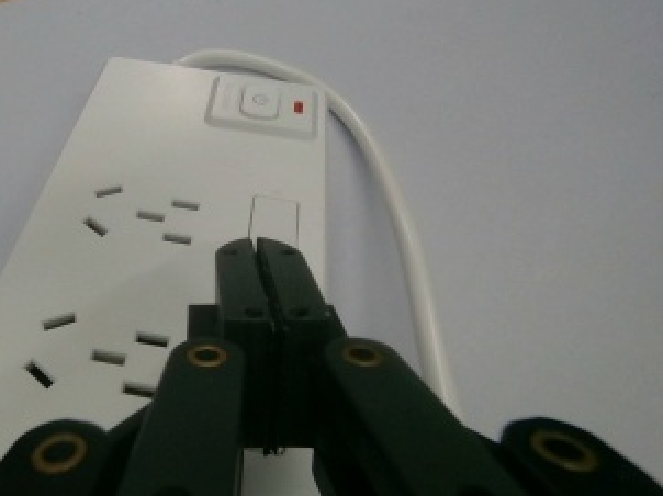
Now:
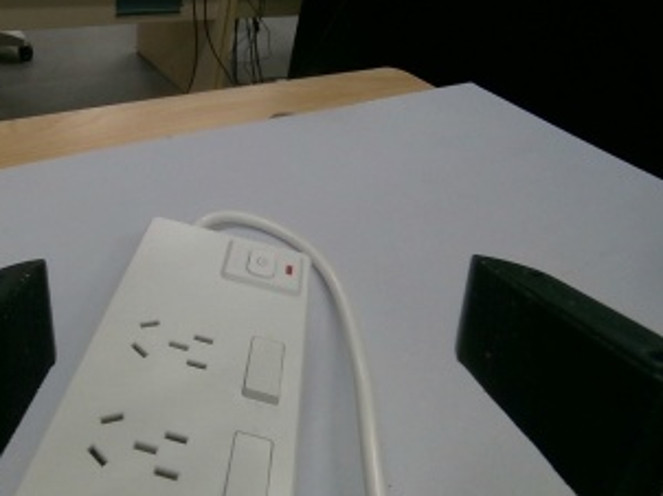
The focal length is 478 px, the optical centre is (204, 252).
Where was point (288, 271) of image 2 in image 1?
[297, 108]
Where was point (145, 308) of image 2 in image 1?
[103, 171]
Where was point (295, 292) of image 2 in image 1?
[308, 135]
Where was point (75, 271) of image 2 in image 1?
[17, 141]
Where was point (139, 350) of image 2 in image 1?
[95, 226]
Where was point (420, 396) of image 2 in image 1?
[481, 257]
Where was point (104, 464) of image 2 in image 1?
[49, 384]
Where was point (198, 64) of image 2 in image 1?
out of view
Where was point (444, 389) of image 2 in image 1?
[512, 246]
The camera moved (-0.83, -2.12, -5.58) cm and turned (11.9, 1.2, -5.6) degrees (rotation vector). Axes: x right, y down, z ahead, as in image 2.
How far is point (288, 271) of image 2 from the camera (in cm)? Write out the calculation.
In image 1: (297, 108)
Lens distortion: small
Without the rotation = (297, 108) rotated by (-11.9, -1.2, 5.6) degrees = (292, 220)
Disparity in y = 220 - 271 = -51 px
Pixels from centre = 220 - 252 = -32 px
Depth = (focal length * move down - pixels from centre * move ahead) / disparity = (478 * (-2.12) - (-32) * (-5.58)) / (-51) = (-1013.36 - 178.56) / (-51) = -1191.92 / (-51) = 23.4 cm
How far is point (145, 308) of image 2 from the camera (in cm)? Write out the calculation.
In image 1: (103, 171)
Lens distortion: small
Without the rotation = (103, 171) rotated by (-11.9, -1.2, 5.6) degrees = (98, 261)
Disparity in x = 98 - 145 = -47 px
Pixels from centre = 98 - 204 = -106 px
Depth = (focal length * move right - pixels from centre * move ahead) / disparity = (478 * (-0.83) - (-106) * (-5.58)) / (-47) = (-396.74 - 591.48) / (-47) = -988.22 / (-47) = 21.0 cm
